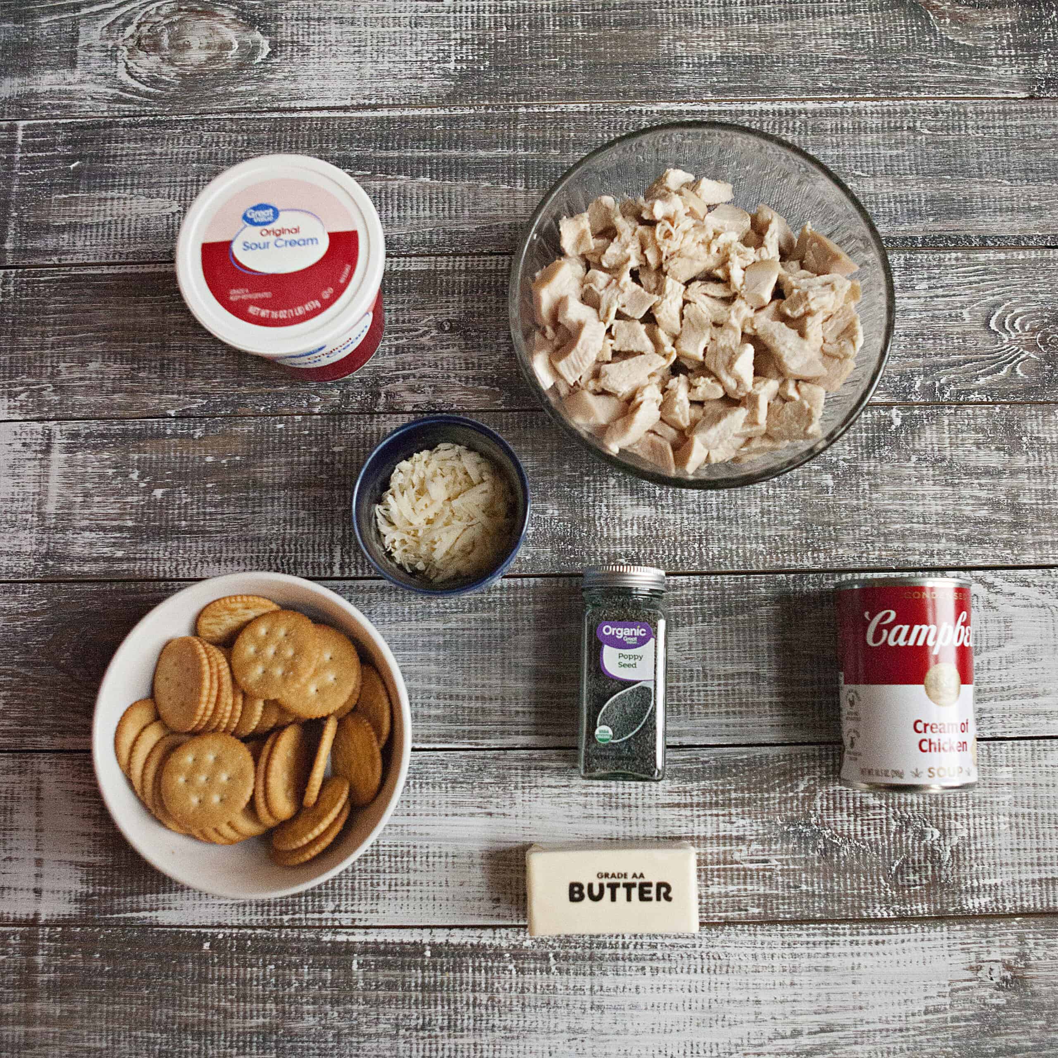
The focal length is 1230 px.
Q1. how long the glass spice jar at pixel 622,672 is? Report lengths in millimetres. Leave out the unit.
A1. 100

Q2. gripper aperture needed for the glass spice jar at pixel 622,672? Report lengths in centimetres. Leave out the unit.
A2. 3.9

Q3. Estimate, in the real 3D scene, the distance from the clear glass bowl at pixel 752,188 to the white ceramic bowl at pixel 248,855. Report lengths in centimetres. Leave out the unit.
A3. 40.3

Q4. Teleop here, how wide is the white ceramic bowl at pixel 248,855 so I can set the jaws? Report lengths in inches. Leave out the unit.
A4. 5.8

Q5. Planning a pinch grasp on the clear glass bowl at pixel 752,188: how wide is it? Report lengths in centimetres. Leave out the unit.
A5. 17.6

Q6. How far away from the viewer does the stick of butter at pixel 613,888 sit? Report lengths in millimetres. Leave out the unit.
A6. 586

